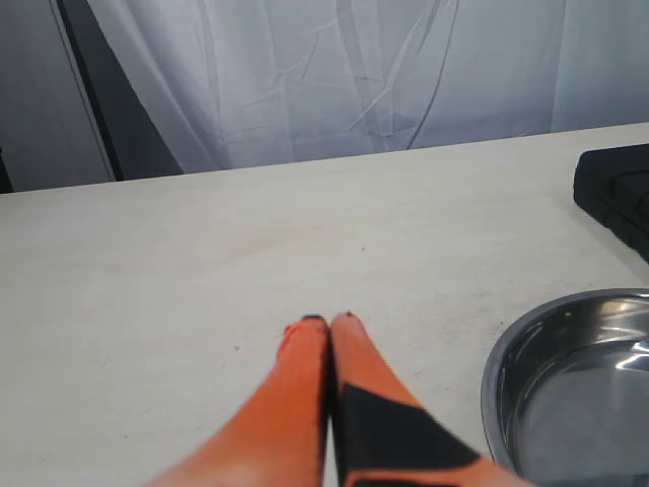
[request] How far is the case seen at (618, 194) from where the picture was taken? (in inches) Round it.
[reply] 19
[request] Give the depth of the bowl seen at (578, 390) relative to the camera. (in inches) Round it.
[reply] 13
[request] depth from camera for point (342, 111)
(in inches) Round it.
[reply] 31
[request] Depth-wise, how much farther is point (452, 264) than point (404, 425)? (in inches) Round it.
[reply] 16
[request] Looking at this photo, would you say point (551, 392) is nearer to the camera than point (294, 361)?
[reply] no
[request] The bowl seen at (578, 390) and the case seen at (618, 194): distance? (in inches) Round it.
[reply] 9
[request] So how far away from us is point (145, 213) in this picture? (in inches) Round it.
[reply] 25
